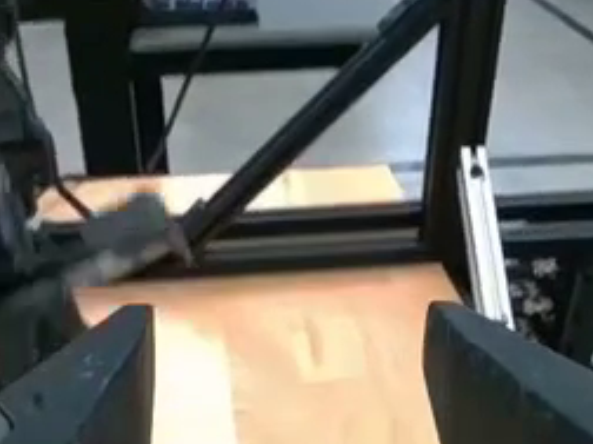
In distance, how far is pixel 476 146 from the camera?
59.6 centimetres

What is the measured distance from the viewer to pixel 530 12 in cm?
414.2

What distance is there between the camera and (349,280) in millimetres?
624

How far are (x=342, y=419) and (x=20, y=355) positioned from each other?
255mm

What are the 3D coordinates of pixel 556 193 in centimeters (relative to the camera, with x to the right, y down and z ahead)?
(23.5, -2.6, 71.8)

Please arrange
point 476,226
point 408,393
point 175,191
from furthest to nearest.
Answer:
1. point 175,191
2. point 476,226
3. point 408,393

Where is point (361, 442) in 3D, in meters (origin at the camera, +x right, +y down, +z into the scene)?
(0.039, 0.138, 0.481)

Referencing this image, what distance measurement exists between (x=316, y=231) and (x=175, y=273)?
0.129 m

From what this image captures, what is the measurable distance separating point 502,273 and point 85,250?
36.4cm

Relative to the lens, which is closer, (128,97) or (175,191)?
(175,191)

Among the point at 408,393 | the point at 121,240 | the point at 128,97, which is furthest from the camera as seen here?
the point at 128,97

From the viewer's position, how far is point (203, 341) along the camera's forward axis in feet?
1.822

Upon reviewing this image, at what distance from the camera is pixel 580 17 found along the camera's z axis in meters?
3.994

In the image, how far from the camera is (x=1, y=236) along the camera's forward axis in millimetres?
298

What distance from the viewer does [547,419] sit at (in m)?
0.076

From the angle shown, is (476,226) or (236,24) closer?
(476,226)

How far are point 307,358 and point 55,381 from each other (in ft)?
1.563

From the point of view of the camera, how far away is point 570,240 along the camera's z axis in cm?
65.4

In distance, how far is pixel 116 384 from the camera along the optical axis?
3.06 inches

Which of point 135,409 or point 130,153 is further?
point 130,153

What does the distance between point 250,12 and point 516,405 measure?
0.934 meters

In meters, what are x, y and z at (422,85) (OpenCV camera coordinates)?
(0.487, -0.539, 3.056)
